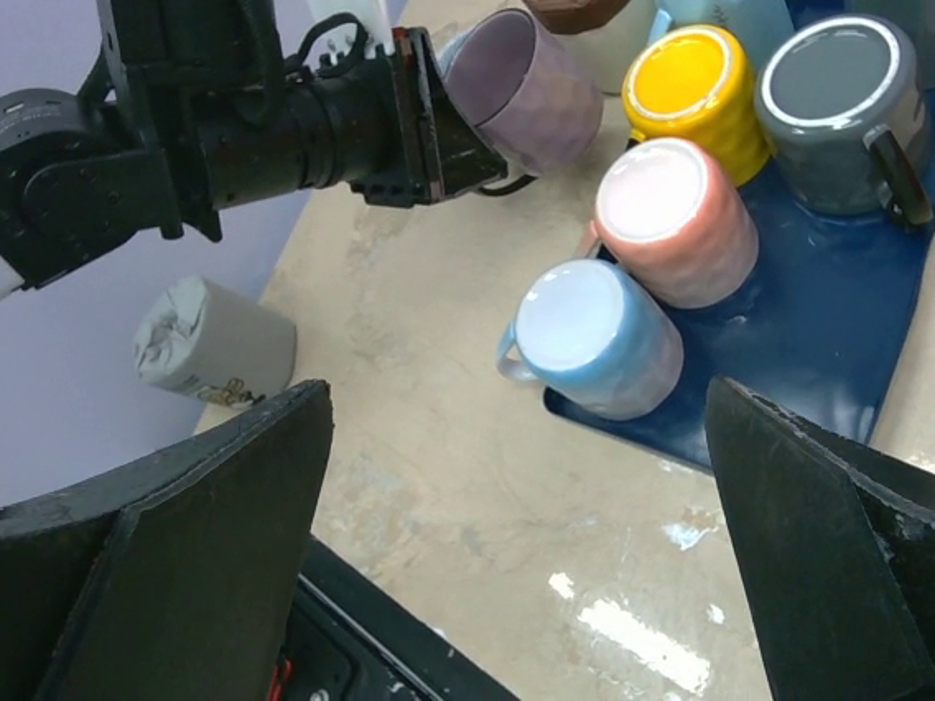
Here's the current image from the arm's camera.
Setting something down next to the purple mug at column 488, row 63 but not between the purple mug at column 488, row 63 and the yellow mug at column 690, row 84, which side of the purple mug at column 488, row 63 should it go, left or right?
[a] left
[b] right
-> a
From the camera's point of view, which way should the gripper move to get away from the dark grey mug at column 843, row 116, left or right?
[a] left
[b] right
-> a
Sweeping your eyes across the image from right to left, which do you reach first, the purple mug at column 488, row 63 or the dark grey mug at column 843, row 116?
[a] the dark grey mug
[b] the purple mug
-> a
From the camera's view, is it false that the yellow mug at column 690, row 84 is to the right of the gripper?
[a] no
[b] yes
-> a
